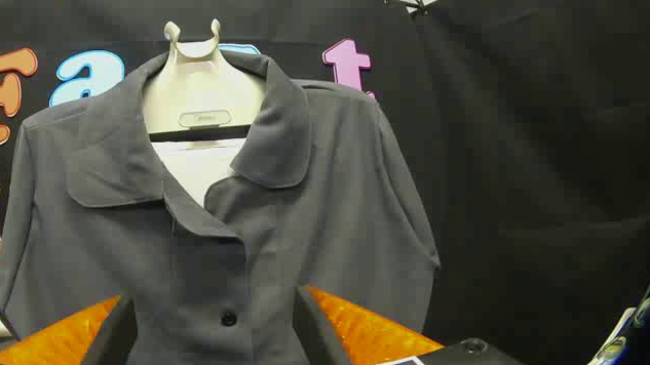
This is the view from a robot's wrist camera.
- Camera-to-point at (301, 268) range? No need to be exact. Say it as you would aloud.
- Thirty-one centimetres.
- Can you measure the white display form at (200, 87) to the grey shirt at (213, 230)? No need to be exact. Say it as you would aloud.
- Sixteen centimetres.
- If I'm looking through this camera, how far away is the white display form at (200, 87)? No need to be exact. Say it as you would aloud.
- Thirty centimetres.
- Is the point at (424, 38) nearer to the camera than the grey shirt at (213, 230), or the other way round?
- The grey shirt at (213, 230).
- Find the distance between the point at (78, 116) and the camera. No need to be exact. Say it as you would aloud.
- Twenty-five centimetres.
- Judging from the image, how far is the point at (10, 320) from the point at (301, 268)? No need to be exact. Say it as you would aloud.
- Twenty-eight centimetres.
